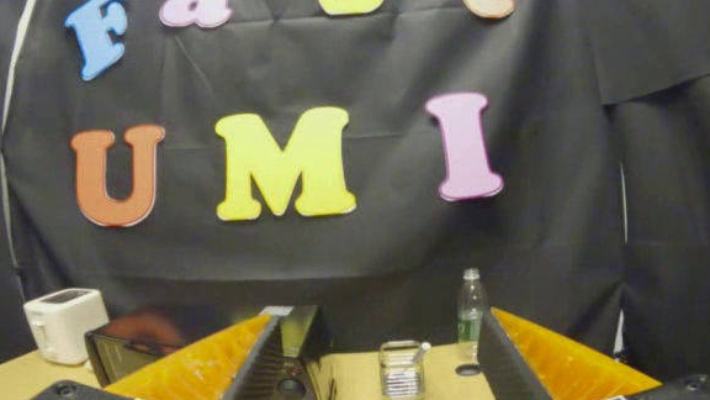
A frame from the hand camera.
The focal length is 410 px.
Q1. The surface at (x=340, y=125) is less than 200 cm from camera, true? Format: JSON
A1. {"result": true}

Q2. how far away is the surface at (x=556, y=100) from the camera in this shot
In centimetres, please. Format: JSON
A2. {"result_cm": 94.5}

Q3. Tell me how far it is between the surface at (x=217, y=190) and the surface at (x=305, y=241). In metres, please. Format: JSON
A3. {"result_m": 0.270}

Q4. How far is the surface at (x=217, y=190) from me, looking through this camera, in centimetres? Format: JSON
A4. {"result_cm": 98.0}

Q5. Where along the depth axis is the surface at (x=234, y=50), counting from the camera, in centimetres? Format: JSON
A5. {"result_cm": 101.5}

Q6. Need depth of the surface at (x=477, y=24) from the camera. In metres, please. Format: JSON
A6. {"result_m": 1.007}

